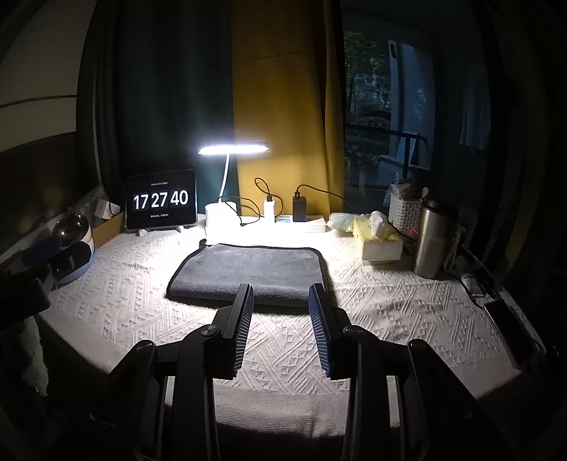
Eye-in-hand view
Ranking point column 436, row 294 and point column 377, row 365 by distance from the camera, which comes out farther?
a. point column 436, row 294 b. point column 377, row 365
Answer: a
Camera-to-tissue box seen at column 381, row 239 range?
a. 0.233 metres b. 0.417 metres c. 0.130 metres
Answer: b
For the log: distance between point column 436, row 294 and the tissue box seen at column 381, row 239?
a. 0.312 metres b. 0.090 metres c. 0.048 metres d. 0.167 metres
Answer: d
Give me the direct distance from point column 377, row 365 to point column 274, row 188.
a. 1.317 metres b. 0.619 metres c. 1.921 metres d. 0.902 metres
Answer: b
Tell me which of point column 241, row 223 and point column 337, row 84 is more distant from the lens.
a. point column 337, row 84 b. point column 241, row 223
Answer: b
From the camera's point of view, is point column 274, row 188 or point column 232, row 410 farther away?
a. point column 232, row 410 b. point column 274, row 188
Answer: b
